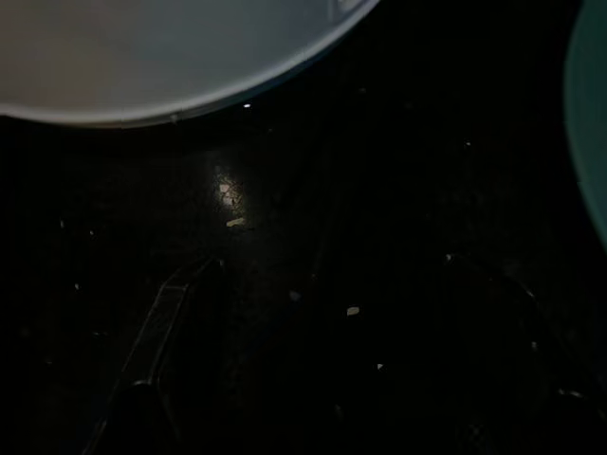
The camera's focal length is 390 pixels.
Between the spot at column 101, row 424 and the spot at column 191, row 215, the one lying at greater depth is the spot at column 191, row 215.
